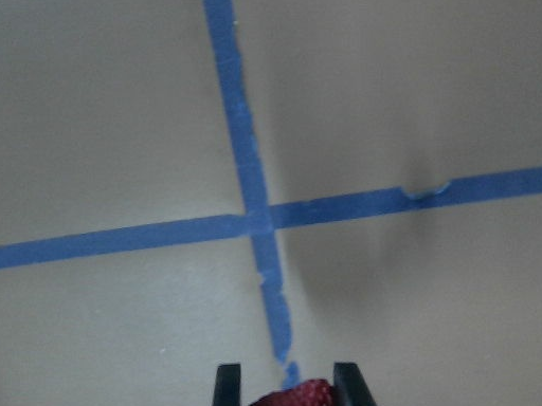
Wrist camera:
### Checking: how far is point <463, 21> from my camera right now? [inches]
6.5 in

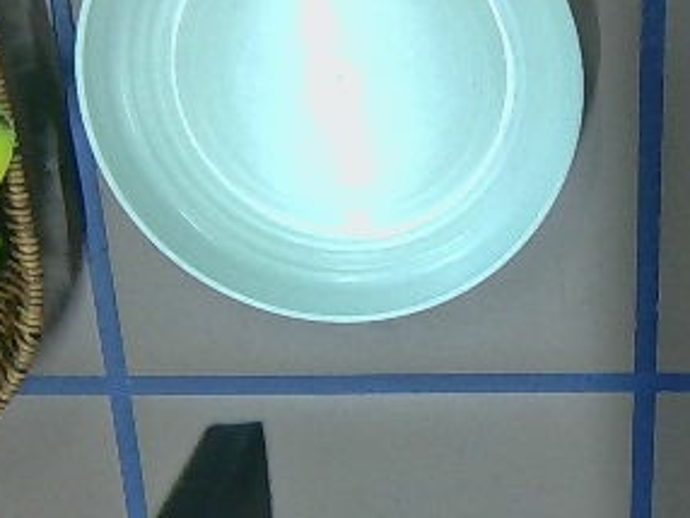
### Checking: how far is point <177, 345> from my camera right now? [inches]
20.7 in

